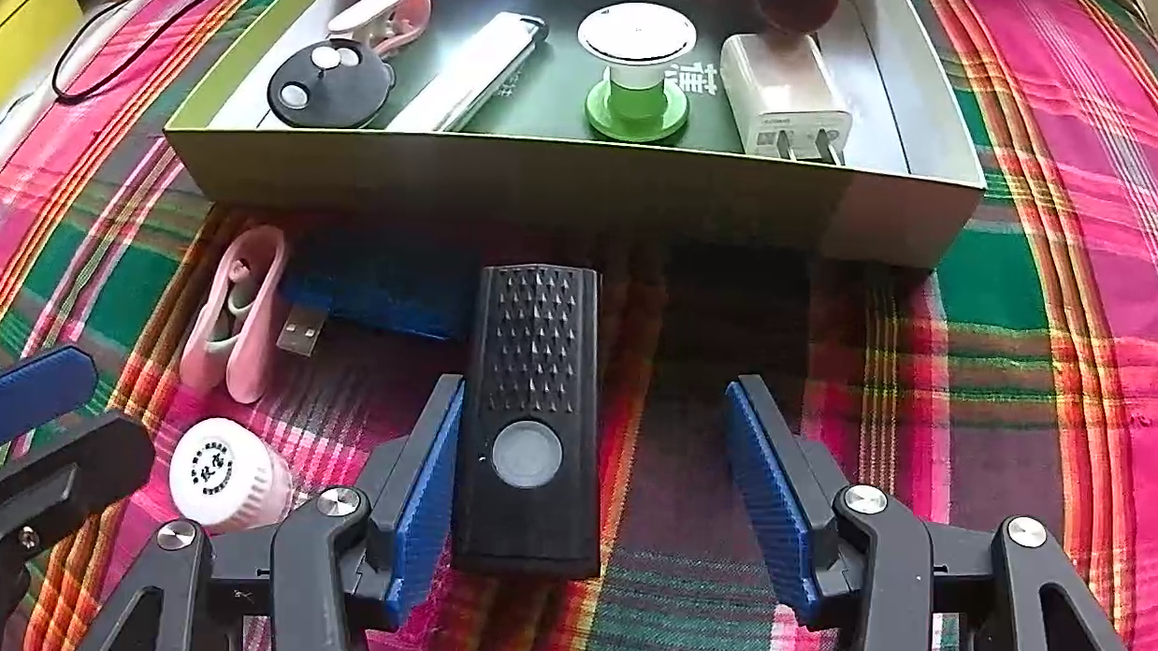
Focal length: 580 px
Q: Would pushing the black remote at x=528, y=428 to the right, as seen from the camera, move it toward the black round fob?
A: no
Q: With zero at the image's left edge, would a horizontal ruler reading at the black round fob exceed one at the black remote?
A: no
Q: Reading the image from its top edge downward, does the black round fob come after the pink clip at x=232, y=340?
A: no
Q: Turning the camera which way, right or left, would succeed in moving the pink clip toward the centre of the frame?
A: left
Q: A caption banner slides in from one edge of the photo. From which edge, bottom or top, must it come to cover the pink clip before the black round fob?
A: bottom
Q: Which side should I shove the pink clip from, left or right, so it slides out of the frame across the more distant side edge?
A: left
